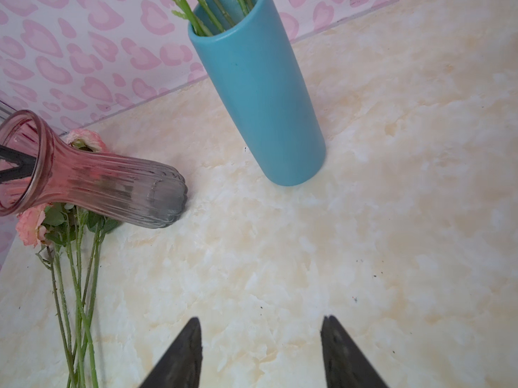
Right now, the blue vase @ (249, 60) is 17 cm from the gripper tips.
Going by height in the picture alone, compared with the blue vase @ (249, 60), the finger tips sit lower.
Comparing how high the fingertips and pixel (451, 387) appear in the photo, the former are higher.
